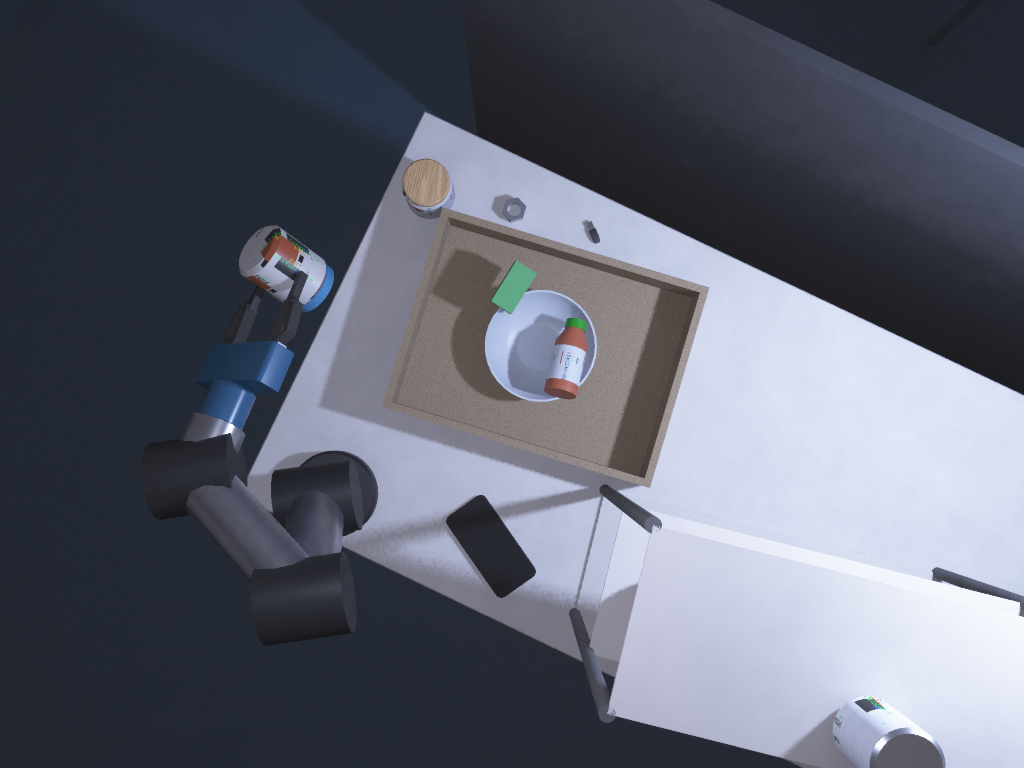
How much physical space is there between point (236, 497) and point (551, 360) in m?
0.494

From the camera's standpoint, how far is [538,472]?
168.2 cm

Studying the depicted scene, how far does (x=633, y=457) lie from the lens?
1.679 metres

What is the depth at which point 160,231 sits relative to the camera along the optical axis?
254.2 cm

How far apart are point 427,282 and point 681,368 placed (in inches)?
15.12

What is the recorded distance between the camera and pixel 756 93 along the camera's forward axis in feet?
4.802

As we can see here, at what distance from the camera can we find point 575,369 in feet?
5.254

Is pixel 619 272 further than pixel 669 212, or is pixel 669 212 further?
pixel 669 212

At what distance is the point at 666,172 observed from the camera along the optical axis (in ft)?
6.608

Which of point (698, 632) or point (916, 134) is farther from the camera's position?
point (916, 134)

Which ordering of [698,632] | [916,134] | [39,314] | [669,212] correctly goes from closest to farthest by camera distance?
[698,632] < [916,134] < [669,212] < [39,314]

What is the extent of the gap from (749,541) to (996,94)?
1.650 m

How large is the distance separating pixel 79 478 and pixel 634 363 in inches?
56.87

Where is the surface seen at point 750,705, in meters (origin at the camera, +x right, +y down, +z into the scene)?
(0.232, 0.313, 1.096)

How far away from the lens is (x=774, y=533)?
1672 mm

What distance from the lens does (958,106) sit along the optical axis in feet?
8.366

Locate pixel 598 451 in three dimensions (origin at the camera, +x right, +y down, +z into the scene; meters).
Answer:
(0.129, 0.101, 1.680)

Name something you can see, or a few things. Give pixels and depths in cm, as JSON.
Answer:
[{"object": "phone", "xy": [491, 546], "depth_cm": 167.0}, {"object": "jar", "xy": [428, 188], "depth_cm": 160.0}]
